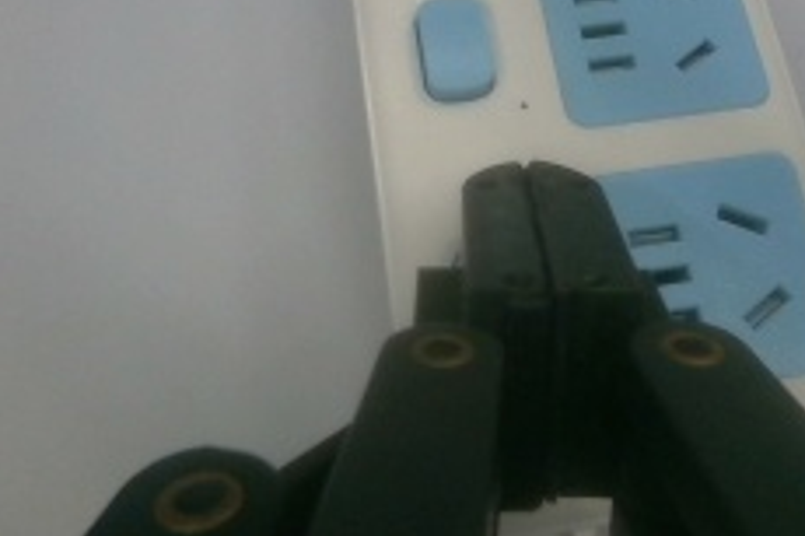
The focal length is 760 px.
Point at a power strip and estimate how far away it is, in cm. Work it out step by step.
Location: (568, 43)
Opposite edges: (373, 136), (790, 85)
Apparent size = √((790 − 373)² + (136 − 85)²) = 420 px
Actual size ≈ 7.0 cm
Depth = focal length × actual size ÷ apparent size = 760 × 7.0 ÷ 420 = 12.7 cm
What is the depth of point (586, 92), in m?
0.12
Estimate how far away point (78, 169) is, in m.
0.15
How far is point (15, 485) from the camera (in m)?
0.13
